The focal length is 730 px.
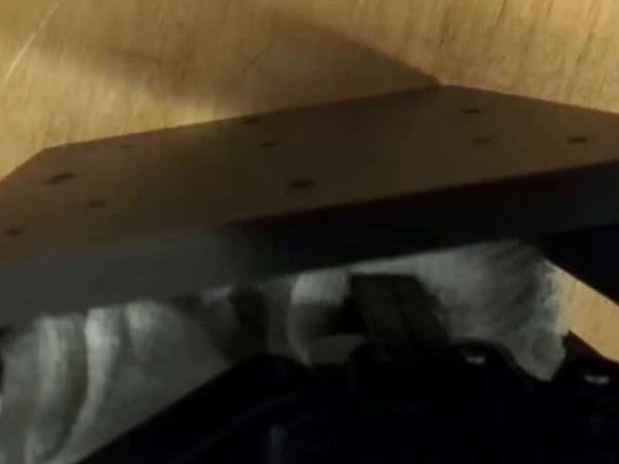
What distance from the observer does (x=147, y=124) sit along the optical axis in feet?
0.770

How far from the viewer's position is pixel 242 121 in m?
0.227

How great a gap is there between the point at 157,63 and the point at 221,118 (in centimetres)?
2.7

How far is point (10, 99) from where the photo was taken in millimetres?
226

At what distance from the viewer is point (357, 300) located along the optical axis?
0.154m

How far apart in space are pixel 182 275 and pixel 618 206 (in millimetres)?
70

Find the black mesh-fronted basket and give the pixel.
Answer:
(249, 170)

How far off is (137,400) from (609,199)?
103mm

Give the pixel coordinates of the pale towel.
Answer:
(140, 359)

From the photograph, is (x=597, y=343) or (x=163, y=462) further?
(x=597, y=343)

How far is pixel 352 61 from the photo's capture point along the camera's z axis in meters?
0.240

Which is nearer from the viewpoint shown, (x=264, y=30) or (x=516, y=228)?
(x=516, y=228)

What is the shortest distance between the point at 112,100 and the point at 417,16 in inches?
4.04

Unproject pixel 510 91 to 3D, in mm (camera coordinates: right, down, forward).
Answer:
(67, -47, 251)

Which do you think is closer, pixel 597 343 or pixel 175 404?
pixel 175 404

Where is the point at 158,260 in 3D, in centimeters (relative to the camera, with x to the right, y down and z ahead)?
(-2.3, 0.4, 11.0)

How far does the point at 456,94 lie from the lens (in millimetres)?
226

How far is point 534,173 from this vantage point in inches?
4.60

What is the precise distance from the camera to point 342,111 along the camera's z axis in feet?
0.713
